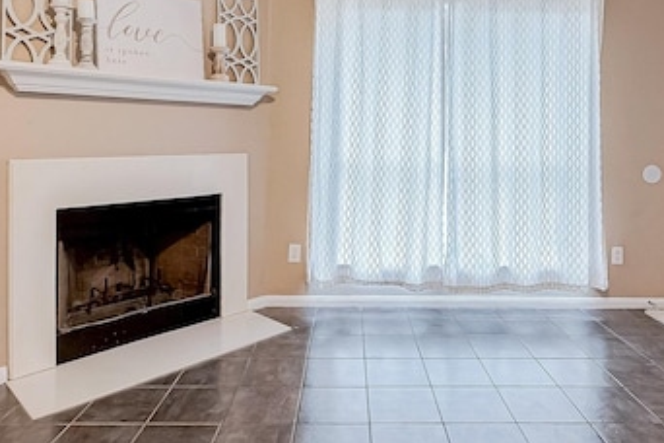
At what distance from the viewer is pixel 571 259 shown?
11.1 ft

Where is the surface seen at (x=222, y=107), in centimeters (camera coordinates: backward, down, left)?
(-319, -69, 64)

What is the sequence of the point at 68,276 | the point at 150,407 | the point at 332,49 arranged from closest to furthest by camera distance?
the point at 150,407 < the point at 68,276 < the point at 332,49

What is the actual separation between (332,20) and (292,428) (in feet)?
7.72

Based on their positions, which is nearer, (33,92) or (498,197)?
(33,92)

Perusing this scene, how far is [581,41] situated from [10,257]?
131 inches

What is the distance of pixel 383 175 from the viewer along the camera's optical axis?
11.2ft

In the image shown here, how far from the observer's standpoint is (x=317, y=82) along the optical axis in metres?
3.39

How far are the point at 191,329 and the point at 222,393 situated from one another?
828mm

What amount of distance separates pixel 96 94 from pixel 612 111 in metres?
3.04

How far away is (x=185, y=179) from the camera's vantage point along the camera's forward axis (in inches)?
120

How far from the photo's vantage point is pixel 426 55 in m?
3.29

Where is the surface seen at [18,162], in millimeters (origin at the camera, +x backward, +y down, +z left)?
(-2447, -275, 1342)

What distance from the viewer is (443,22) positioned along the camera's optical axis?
326cm

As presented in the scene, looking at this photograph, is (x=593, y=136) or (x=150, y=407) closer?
(x=150, y=407)

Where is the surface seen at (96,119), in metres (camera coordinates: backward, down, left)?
(-2.65, -0.51, 1.12)

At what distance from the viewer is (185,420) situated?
224 cm

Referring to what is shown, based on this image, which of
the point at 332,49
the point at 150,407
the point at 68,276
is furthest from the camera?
the point at 332,49

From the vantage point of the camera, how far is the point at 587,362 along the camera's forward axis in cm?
269

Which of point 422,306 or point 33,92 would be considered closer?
point 33,92

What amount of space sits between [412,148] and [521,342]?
51.2 inches

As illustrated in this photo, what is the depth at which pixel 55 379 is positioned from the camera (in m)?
2.59

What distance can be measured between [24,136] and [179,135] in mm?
756
